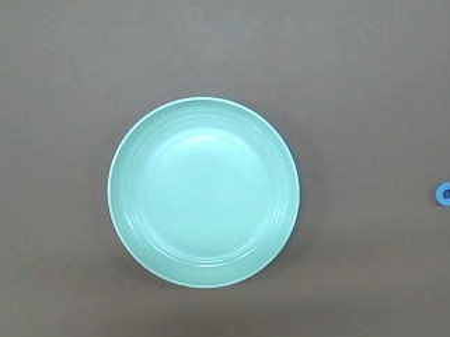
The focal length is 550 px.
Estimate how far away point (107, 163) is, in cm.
57.9
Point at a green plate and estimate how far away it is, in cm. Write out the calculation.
Pixel: (202, 180)
Endpoints: (108, 192), (299, 192)
Size in the image = 299 - 108 = 191 px
True size: about 19.6 cm
Depth = focal length * true size / size in the image = 550 * 19.6 / 191 = 56.4 cm
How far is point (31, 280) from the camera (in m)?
0.600
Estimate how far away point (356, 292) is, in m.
0.601
